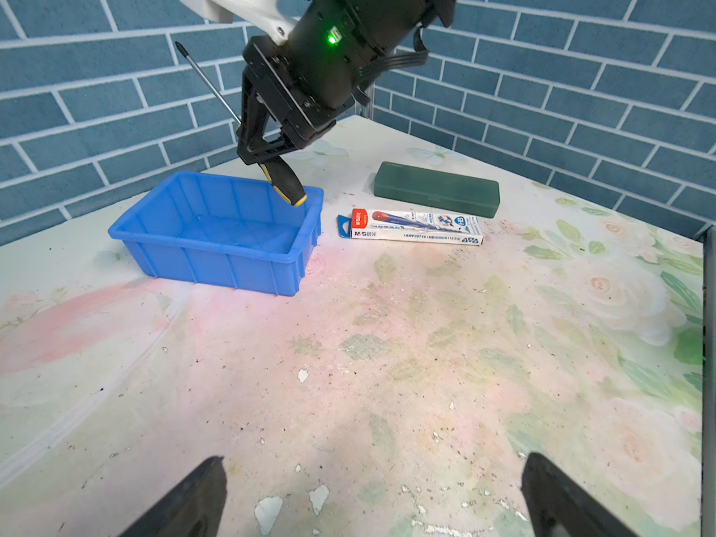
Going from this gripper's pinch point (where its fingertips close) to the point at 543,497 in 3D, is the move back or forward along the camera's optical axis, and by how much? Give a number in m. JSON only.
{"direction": "back", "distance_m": 0.019}

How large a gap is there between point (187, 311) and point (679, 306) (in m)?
0.568

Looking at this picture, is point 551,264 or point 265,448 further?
point 551,264

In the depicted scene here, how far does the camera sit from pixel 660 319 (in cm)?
32.8

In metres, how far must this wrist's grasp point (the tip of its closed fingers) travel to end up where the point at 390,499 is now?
0.153

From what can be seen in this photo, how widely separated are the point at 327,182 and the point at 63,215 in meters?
0.365

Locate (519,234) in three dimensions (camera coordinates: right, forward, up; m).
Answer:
(0.236, 0.427, 0.045)

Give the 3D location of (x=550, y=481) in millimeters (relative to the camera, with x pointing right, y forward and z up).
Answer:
(49, 72, -51)

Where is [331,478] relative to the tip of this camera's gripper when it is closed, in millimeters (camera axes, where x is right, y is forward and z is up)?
(-25, 123, -90)

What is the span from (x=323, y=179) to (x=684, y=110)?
0.548 metres

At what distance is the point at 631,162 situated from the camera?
49.0cm

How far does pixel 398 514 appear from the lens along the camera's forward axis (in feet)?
0.661

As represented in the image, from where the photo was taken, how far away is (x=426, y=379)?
270 millimetres

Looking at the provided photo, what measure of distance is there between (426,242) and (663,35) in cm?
42.8

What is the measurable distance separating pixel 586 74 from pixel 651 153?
16.1 cm

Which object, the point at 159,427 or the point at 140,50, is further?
the point at 140,50

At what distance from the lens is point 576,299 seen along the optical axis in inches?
13.52

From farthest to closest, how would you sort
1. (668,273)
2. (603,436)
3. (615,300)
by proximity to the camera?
(668,273), (615,300), (603,436)

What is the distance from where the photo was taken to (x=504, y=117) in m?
0.588

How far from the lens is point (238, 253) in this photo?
0.997 feet

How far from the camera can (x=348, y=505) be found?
0.205 metres

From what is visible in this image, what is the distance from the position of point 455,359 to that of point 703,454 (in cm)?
21.4

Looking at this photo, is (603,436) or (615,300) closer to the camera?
(603,436)

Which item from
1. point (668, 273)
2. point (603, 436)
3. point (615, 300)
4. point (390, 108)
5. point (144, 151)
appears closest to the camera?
point (603, 436)

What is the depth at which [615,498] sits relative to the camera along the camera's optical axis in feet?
0.680

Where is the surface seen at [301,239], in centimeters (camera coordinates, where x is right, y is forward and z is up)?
(-5.7, 31.7, 2.7)

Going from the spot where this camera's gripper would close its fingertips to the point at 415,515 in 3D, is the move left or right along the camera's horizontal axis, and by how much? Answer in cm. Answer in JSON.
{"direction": "right", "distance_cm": 3.5}
